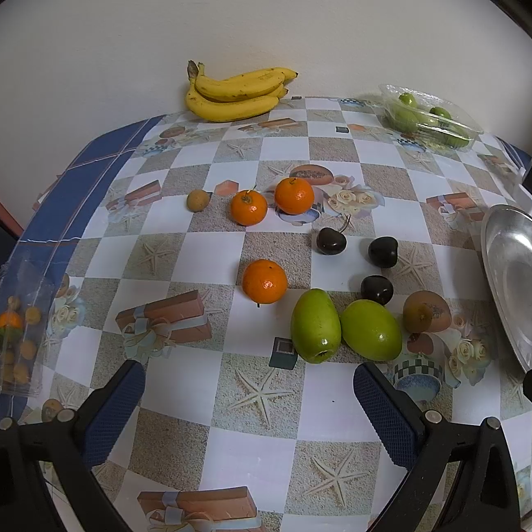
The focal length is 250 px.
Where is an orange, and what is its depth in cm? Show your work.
Pixel: (294, 192)
Opposite edges: (274, 196), (314, 196)
Size in pixels = 314 − 274 = 40 px
Actual size ≈ 3.9 cm
Distance from the camera = focal length × actual size ÷ size in pixels = 250 × 3.9 ÷ 40 = 24.4 cm
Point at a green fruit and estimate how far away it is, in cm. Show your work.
Pixel: (314, 322)
Opposite edges: (305, 291), (324, 361)
Size in pixels = √((324 − 305)² + (361 − 291)²) = 73 px
Actual size ≈ 5.2 cm
Distance from the camera = focal length × actual size ÷ size in pixels = 250 × 5.2 ÷ 73 = 17.8 cm
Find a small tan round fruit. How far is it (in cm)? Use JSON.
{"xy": [198, 198], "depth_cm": 26.2}
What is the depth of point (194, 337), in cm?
20.9
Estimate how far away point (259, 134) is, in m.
0.334
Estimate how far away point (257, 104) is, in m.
0.353
